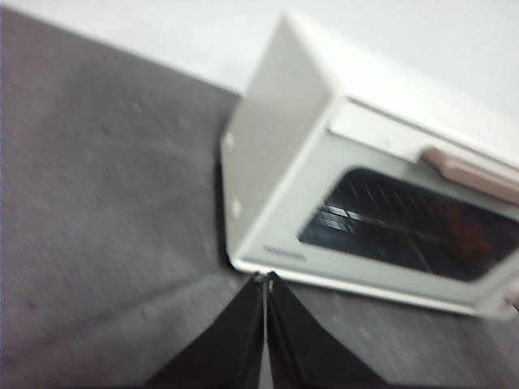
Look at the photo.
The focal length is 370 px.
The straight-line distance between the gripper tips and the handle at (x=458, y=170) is 175 mm.
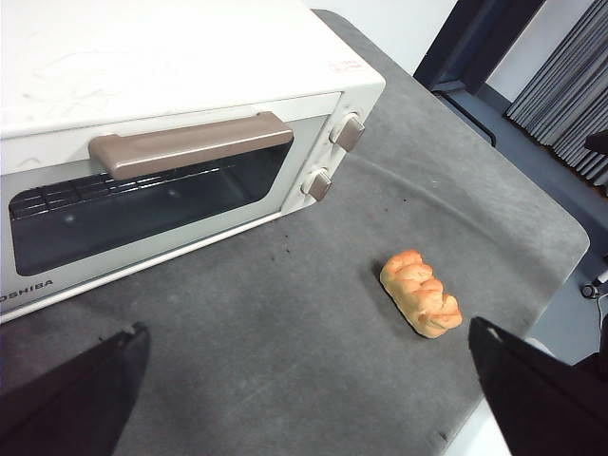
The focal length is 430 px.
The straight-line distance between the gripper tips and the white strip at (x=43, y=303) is 288 mm.
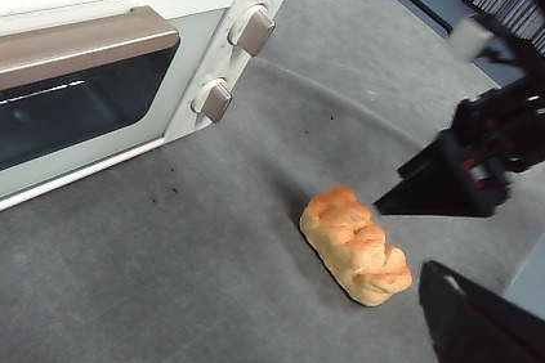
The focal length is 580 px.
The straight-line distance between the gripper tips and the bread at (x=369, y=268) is 382 mm.
